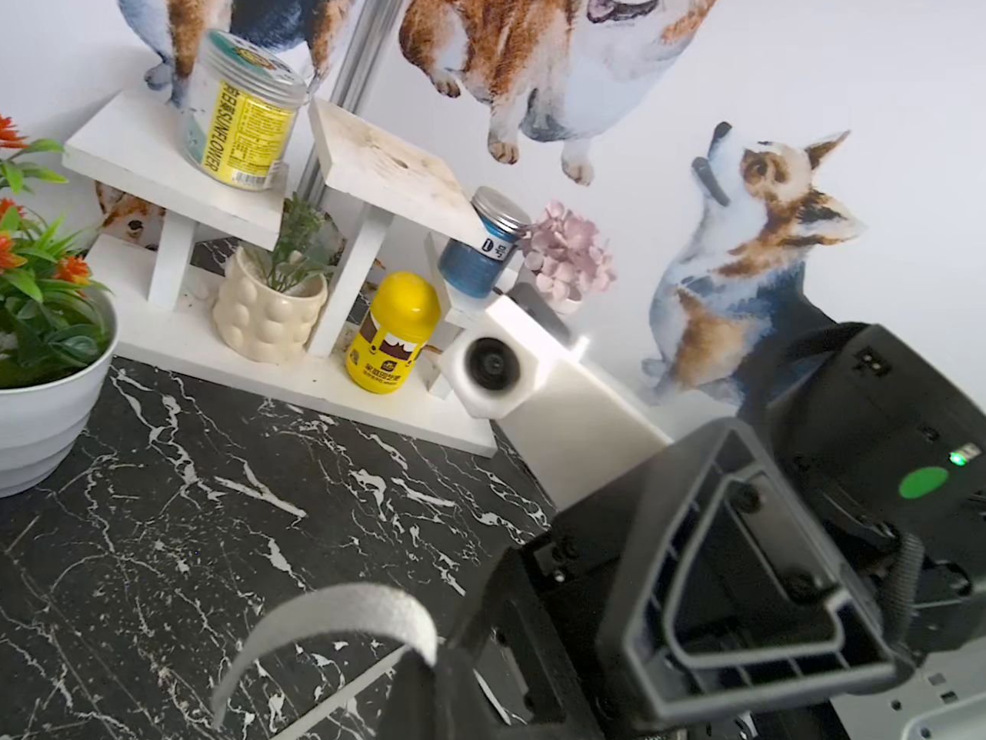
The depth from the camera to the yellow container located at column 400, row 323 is 53.0 cm.
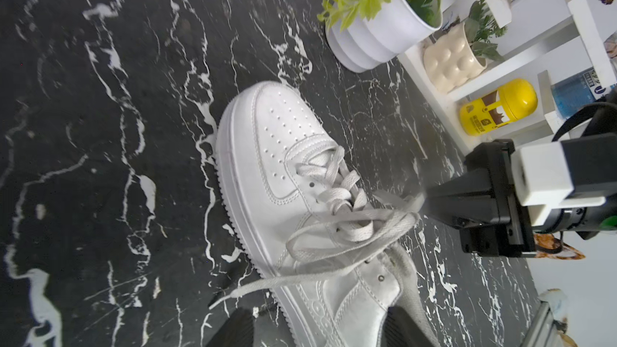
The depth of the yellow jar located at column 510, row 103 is 46.4 cm.
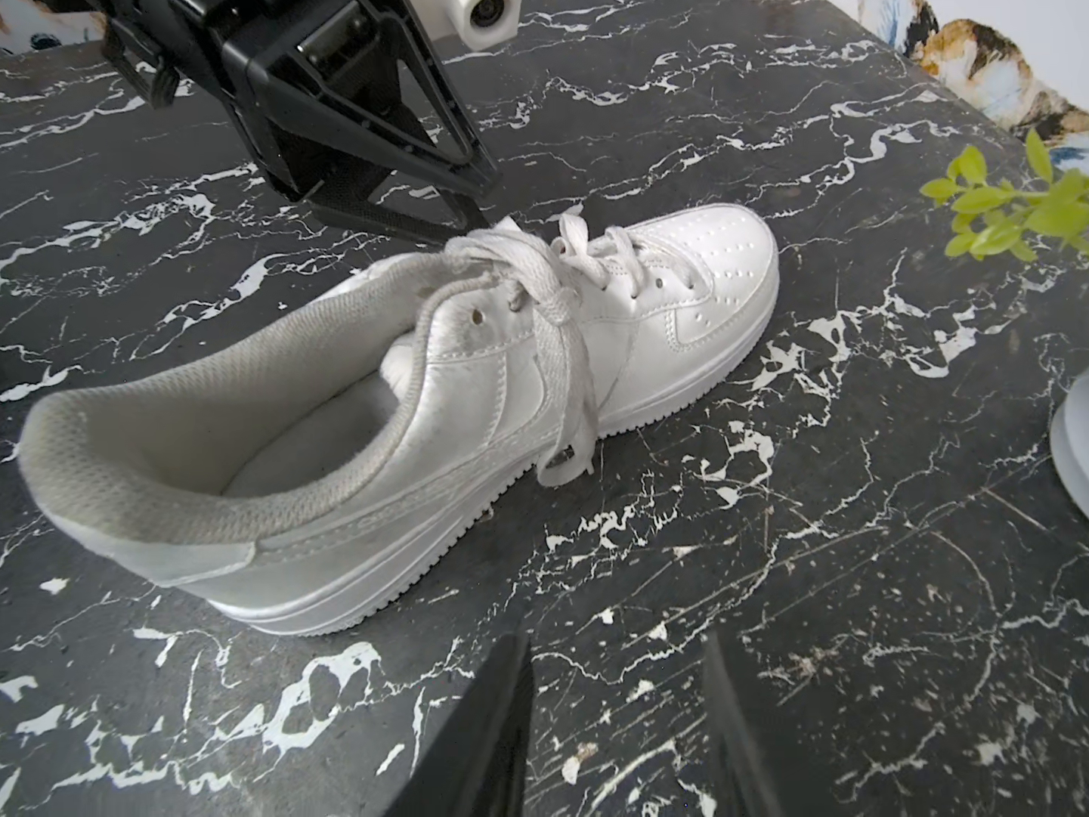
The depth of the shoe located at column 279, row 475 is 18.3 cm.
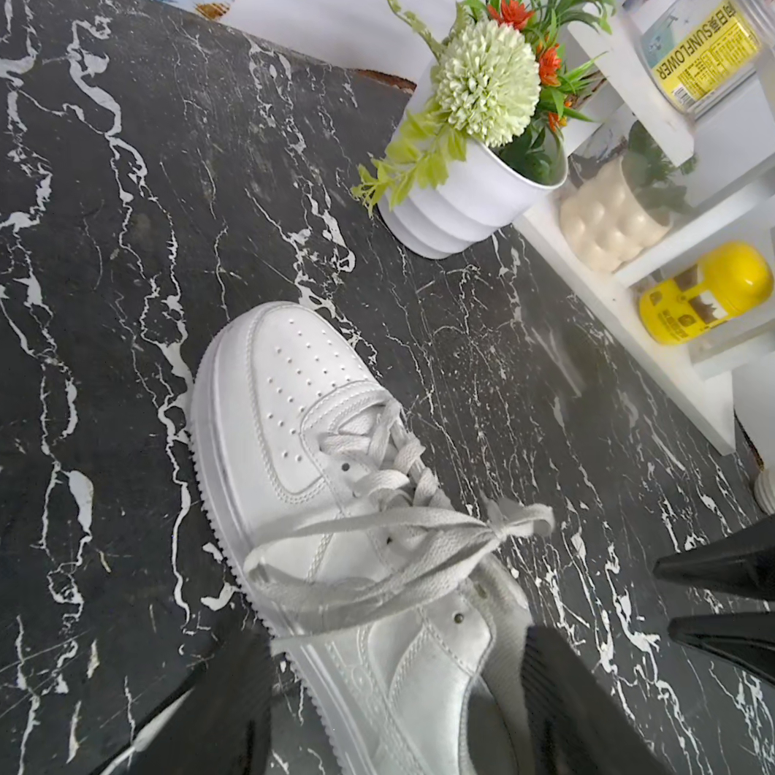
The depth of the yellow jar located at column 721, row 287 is 51.6 cm.
